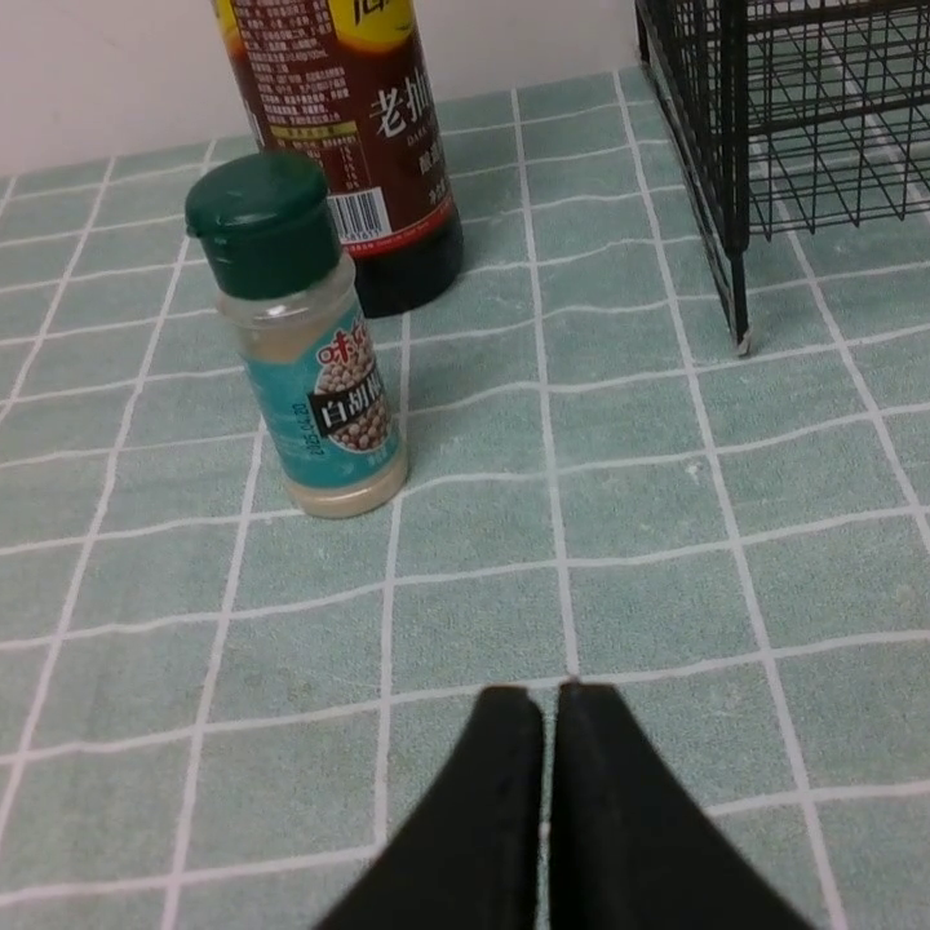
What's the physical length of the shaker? 10.6 cm
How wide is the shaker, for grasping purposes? 3.5 cm
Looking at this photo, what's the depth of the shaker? 31.0 cm
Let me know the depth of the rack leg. 37.8 cm
